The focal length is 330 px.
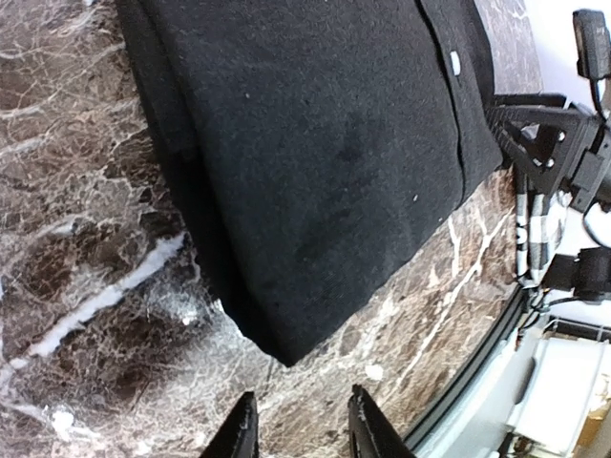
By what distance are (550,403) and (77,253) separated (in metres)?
0.823

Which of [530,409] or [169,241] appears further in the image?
[530,409]

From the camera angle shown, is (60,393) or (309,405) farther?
(309,405)

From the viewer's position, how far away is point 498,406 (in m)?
0.432

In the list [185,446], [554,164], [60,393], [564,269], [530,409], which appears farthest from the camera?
[530,409]

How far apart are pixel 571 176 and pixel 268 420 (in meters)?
0.243

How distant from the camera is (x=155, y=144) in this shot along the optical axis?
9.5 cm

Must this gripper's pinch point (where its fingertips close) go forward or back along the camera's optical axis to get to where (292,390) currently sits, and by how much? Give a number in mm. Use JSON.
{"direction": "forward", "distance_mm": 52}

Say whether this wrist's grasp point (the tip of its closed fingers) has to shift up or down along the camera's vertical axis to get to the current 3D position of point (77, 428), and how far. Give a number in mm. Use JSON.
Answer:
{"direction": "down", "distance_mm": 18}

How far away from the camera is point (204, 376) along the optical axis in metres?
0.116

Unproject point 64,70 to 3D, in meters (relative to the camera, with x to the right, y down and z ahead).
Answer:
(-0.072, -0.050, 0.075)

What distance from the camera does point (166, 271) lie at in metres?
0.104

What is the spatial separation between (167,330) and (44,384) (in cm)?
5.0

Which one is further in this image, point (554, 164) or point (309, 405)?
point (554, 164)

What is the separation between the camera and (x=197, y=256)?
0.363 feet

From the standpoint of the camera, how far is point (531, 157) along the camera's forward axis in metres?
0.195

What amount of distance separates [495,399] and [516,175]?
1.126 ft

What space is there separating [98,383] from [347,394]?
132mm

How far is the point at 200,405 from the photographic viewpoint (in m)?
0.115

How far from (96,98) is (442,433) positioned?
37.6 centimetres

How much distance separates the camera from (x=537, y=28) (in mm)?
425

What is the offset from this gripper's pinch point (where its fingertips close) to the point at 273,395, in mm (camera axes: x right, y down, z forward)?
(-13, 22, 45)

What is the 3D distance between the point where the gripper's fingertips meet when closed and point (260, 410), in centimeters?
5.4

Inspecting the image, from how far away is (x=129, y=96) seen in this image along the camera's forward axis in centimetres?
9.0

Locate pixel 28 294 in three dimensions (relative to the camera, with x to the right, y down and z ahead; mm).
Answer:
(-83, 20, 76)

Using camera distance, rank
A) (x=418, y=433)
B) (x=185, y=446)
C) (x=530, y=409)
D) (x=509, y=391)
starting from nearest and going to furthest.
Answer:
(x=185, y=446), (x=418, y=433), (x=509, y=391), (x=530, y=409)

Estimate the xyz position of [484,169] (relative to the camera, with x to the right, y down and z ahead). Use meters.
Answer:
(0.121, -0.039, 0.186)
